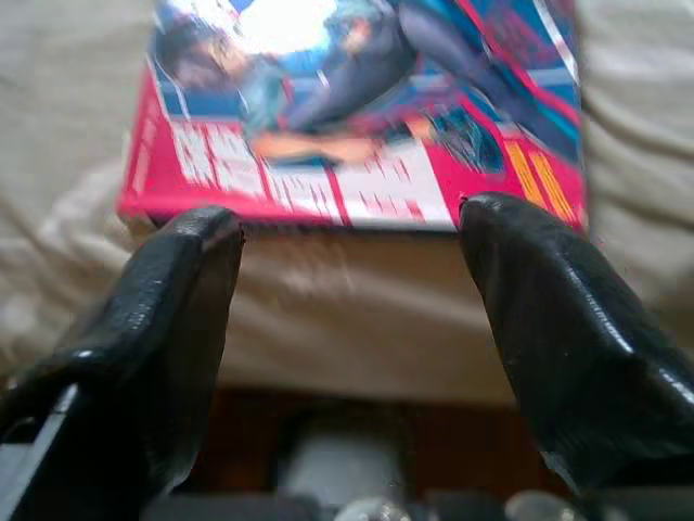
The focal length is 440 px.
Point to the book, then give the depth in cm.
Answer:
(357,110), 19.7 cm

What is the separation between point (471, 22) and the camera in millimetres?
199

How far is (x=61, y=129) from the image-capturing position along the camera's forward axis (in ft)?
0.744

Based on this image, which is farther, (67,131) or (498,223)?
(67,131)

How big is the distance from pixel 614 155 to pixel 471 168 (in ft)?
0.190

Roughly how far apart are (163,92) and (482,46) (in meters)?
0.157

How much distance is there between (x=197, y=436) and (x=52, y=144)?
21.7 centimetres

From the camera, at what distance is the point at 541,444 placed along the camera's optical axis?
6.9 cm

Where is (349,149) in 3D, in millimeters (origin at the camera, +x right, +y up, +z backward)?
(4, 47, -193)

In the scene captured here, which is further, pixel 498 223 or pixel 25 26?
pixel 25 26

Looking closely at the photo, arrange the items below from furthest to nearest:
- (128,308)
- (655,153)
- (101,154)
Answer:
(101,154)
(655,153)
(128,308)

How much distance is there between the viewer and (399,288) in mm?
180

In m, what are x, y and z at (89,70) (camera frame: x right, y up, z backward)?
(-0.135, 0.100, -0.233)

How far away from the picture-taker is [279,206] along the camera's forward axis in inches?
7.51

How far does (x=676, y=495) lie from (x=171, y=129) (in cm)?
22.2

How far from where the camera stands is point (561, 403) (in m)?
0.064

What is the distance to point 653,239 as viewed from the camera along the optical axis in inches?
6.51

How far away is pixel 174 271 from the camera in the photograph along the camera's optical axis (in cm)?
6.4
